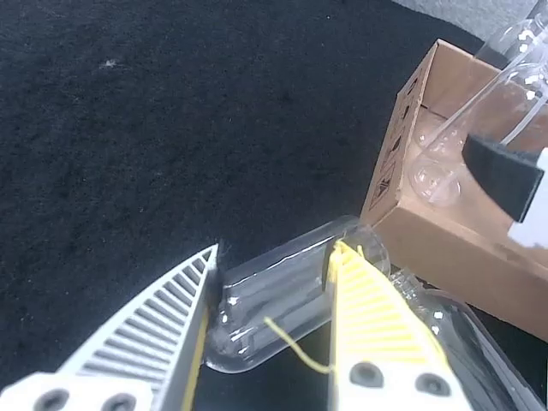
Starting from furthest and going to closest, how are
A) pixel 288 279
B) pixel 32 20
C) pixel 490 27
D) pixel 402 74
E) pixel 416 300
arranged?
pixel 490 27
pixel 402 74
pixel 32 20
pixel 416 300
pixel 288 279

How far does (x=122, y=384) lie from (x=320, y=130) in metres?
0.22

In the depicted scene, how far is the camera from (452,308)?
0.641 feet

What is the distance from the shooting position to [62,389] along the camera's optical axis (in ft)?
0.23

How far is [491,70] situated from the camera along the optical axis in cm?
24.7

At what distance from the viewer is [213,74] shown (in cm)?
27.0

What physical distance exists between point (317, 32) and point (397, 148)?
147mm

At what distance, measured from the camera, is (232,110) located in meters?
0.26

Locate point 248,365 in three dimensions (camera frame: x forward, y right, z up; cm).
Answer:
(16.1, -0.6, -6.8)

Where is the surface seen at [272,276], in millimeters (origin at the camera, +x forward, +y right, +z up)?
(166, 4, -32)

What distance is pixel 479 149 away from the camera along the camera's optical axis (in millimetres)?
191

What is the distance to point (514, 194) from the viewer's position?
17.3 centimetres

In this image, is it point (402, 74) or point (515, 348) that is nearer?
point (515, 348)

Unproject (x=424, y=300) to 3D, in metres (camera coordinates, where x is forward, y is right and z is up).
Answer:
(0.203, 0.083, -0.051)

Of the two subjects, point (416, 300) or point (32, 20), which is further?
point (32, 20)

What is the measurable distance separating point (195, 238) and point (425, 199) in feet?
0.51

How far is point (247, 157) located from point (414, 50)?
0.21 meters

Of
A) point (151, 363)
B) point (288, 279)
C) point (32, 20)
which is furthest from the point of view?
point (32, 20)

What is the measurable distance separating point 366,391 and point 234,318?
0.09 metres

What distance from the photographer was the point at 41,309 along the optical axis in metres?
0.17

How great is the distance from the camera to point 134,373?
8.2 cm

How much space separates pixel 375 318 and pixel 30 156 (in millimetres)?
193

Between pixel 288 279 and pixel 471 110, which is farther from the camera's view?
pixel 471 110
